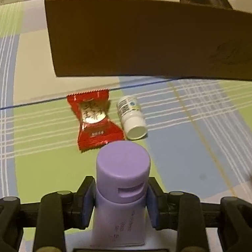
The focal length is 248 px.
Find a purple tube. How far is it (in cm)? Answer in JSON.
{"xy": [122, 193], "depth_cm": 11.4}
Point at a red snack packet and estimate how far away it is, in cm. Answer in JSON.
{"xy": [93, 121], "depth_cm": 27.0}
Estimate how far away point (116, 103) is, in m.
0.318
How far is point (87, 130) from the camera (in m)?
0.267
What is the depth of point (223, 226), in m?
0.079
